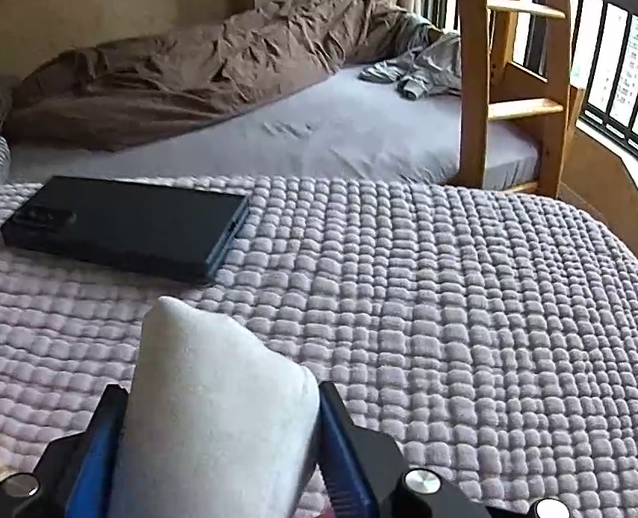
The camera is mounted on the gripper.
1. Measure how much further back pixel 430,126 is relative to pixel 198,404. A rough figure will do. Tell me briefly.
Pixel 430,126 is farther by 122 cm.
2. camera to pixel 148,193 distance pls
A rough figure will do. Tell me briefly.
It's about 26 cm away.
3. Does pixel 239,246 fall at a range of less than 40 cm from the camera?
yes
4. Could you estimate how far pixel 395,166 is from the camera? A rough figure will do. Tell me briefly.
I'd say 113 cm.
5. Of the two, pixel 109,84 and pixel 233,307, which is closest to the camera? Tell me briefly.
Pixel 233,307 is the nearer one.
